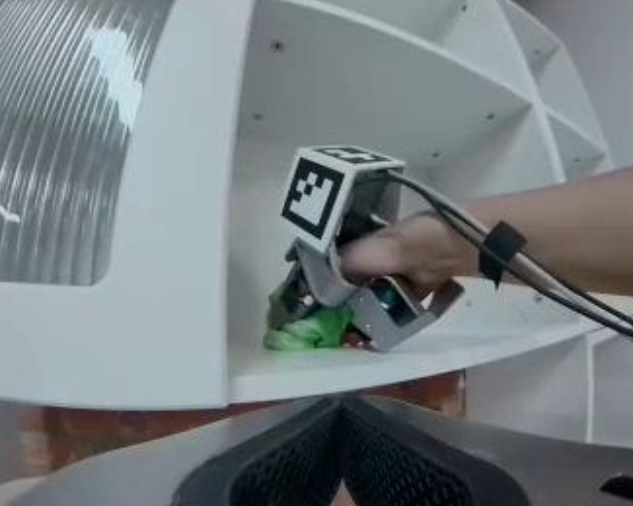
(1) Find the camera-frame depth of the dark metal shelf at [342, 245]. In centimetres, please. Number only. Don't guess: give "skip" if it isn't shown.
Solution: skip
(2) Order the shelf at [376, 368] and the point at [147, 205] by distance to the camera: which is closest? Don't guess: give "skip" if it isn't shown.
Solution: point at [147, 205]
